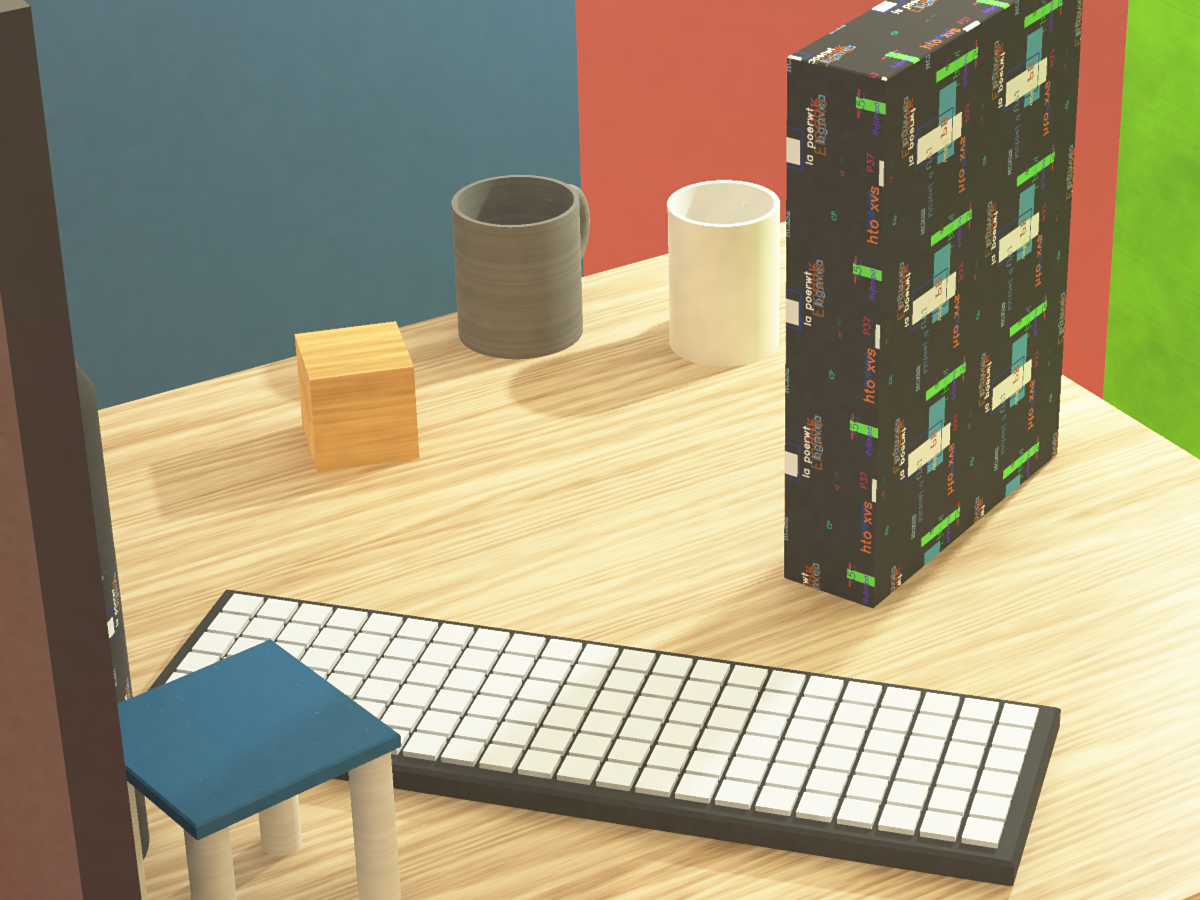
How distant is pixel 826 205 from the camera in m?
1.43

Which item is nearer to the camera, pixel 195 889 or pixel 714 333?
pixel 195 889

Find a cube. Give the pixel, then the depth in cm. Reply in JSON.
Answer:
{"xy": [357, 396], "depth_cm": 164.9}

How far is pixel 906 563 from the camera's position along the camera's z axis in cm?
154.1

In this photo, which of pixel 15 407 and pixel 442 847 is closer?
pixel 15 407

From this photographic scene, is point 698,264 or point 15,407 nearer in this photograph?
point 15,407

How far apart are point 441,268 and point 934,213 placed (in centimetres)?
81.0

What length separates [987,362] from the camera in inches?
61.22

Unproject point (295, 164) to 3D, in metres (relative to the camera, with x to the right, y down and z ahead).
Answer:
(-0.218, -0.204, 2.116)

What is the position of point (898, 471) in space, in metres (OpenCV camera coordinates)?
(0.152, 0.011, 1.504)

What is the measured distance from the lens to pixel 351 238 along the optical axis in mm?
2166

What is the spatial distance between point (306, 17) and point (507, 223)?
0.34m

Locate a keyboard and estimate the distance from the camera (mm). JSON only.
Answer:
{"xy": [671, 736], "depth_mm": 1398}

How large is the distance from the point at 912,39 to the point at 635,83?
294.4 cm

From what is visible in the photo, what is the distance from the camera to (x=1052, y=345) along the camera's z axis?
1616 millimetres

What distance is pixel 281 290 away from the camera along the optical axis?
2.15m

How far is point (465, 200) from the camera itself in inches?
70.53

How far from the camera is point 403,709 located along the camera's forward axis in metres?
1.42

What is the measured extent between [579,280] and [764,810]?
20.57 inches
